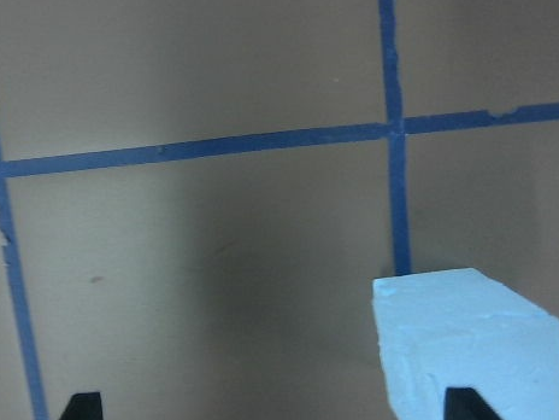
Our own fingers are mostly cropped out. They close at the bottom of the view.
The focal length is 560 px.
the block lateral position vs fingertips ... right by 8.8 cm
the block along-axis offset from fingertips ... 8.7 cm
